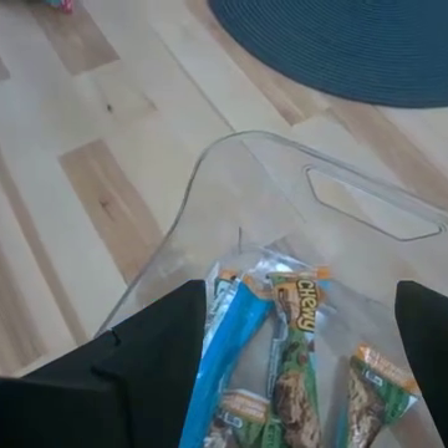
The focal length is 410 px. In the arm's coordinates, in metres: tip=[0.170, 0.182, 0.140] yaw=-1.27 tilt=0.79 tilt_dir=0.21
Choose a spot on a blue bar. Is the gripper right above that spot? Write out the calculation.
Blue bar: at (218, 357)
Going straight down, the gripper lands at: (257, 362)
Gap right in the image ~ -0.025 m
Gap up in the image ~ 0.000 m
Image right, in the arm's axes = (cos(yaw), sin(yaw)) = (cos(-1.27), sin(-1.27)) = (0.296, -0.955)
Image up, in the arm's axes = (-sin(yaw), cos(yaw)) = (0.955, 0.296)
Move = gap right * image right + gap up * image up = -0.025 * (0.296, -0.955) + 0.000 * (0.955, 0.296) = (-0.007, 0.024) m
New position = tip + move = (0.170, 0.182) + (-0.007, 0.024) = (0.163, 0.206) m
Distance to move = sqrt((-0.007)**2 + 0.024**2) = 0.025 m
Lined up (within 0.02 m)? 0.025 >= 0.02, so no
